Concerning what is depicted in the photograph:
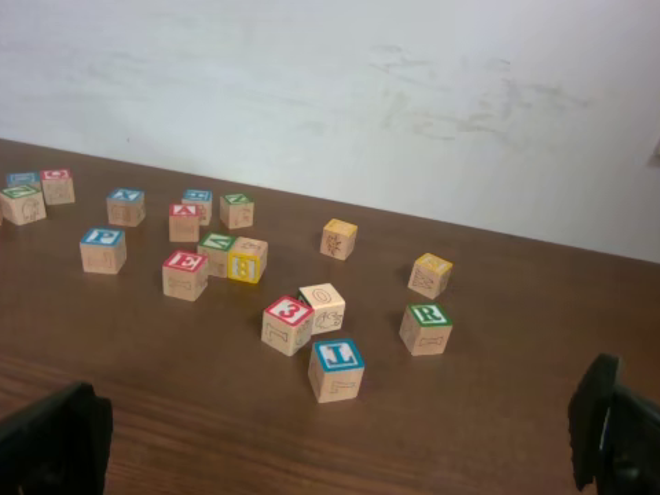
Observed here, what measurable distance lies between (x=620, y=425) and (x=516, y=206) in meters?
0.561

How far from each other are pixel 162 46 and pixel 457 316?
484 mm

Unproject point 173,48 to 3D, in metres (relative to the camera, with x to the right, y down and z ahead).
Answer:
(-0.199, -0.254, 0.561)

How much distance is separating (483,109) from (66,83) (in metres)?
0.554

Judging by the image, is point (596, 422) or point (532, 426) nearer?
point (596, 422)

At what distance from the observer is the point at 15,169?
0.566m

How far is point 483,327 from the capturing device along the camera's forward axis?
422 mm

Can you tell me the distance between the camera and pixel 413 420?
1.034ft

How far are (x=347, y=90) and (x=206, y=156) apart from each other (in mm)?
218

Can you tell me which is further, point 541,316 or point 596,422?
point 541,316

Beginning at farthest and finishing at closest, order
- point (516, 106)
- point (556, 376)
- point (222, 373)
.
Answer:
point (516, 106) → point (556, 376) → point (222, 373)

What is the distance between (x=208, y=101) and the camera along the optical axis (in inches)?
23.12

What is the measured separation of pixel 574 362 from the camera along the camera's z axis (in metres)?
0.400

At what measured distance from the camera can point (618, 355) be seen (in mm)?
418

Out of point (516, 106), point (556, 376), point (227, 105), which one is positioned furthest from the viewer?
point (227, 105)

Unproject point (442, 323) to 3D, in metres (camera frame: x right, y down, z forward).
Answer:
(0.091, 0.062, 0.366)

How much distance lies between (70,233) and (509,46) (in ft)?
1.710

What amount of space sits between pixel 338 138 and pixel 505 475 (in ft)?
1.409

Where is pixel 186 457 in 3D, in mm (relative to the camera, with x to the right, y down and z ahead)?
(-86, 125, 263)

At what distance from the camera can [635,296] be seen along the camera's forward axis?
52.3 centimetres

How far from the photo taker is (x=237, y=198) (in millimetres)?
518

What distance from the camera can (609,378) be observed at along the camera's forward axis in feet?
0.286

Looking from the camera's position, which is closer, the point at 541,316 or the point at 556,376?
the point at 556,376
